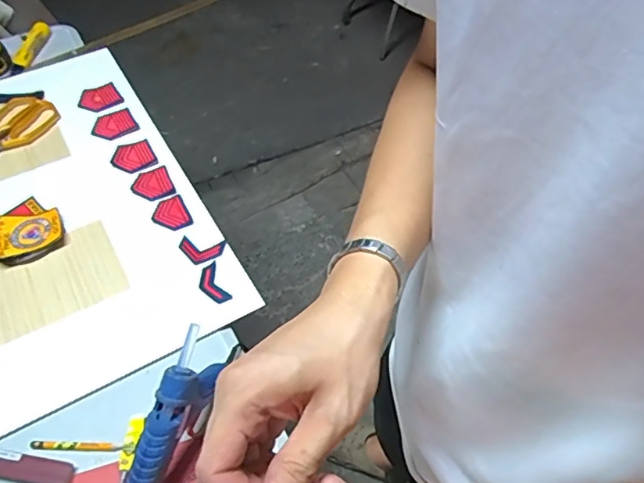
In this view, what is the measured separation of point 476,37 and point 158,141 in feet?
2.337

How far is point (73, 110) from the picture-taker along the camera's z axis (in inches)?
36.95

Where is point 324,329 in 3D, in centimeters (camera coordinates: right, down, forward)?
(0.1, 4.6, 28.4)

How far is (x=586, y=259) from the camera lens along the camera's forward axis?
0.234 metres

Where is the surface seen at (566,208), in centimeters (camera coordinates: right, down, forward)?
(10.7, -1.5, 23.8)

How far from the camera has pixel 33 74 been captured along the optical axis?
3.239 ft

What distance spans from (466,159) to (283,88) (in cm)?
199.0

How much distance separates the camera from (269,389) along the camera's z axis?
0.850 ft

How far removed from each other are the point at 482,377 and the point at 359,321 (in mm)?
99

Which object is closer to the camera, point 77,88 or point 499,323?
point 499,323

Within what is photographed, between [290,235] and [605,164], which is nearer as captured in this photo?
[605,164]

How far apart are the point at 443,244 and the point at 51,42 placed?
39.97 inches

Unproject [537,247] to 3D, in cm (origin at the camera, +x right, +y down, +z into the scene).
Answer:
(10.5, 0.3, 26.6)

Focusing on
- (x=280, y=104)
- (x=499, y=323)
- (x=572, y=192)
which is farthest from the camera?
(x=280, y=104)

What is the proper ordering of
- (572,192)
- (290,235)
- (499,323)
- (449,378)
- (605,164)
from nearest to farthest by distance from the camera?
(605,164)
(572,192)
(499,323)
(449,378)
(290,235)

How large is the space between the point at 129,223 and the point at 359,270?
1.857ft

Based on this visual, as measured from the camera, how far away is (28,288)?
72.5 cm

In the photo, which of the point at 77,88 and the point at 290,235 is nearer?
the point at 77,88

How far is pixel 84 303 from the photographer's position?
713 millimetres

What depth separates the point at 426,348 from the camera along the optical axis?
0.409 m

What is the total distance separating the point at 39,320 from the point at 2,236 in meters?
0.158

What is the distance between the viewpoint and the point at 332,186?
185.2cm

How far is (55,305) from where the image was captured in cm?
70.6
